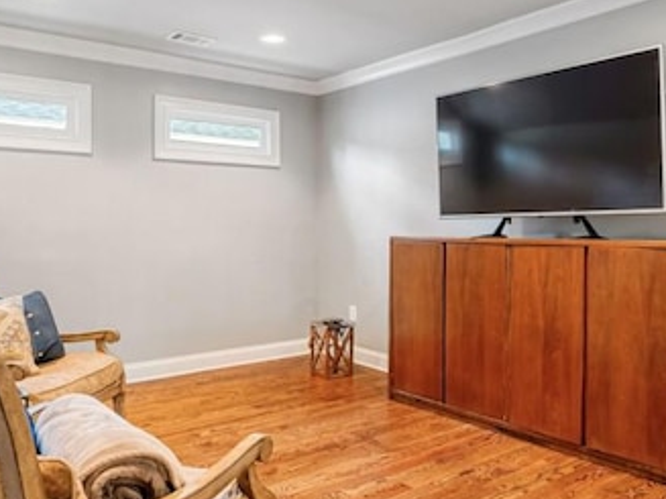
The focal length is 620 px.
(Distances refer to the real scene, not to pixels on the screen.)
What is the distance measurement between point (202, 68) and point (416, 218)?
2013 millimetres

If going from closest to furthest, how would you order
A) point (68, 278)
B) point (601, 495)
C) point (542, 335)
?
point (601, 495)
point (542, 335)
point (68, 278)

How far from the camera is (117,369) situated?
10.0ft

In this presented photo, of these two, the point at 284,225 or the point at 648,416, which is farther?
the point at 284,225

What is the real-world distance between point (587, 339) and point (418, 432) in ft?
3.45

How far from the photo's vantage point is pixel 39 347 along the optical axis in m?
3.02

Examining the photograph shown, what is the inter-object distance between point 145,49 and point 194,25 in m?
0.72

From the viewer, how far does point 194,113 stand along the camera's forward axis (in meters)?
4.77

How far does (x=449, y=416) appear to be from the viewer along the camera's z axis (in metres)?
3.74

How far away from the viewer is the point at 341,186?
527cm

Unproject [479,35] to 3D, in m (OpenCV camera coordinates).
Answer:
(0.96, -1.41, 4.04)

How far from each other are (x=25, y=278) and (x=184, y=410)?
1375 mm

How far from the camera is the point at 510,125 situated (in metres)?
3.54

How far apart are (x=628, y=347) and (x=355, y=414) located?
5.34 ft

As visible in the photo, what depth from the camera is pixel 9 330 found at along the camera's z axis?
2829mm

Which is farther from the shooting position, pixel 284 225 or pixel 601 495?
pixel 284 225

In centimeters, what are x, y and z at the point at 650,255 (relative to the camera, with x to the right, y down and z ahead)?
(142, 3, 279)

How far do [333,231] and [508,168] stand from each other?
208 centimetres

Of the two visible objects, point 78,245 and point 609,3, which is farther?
point 78,245

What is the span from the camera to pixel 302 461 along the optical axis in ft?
10.0

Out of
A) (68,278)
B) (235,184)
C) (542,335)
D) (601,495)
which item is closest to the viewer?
(601,495)

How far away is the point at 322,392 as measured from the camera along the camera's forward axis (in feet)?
14.1

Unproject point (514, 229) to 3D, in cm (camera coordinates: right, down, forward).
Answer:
(113, -13, 388)
